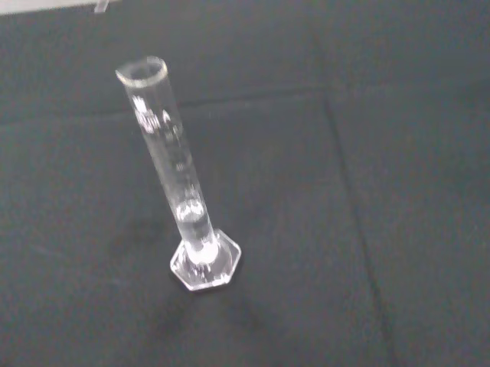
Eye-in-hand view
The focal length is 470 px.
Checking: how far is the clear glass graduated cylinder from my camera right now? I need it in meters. approximately 0.271m
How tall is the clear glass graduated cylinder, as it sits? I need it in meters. approximately 0.193m
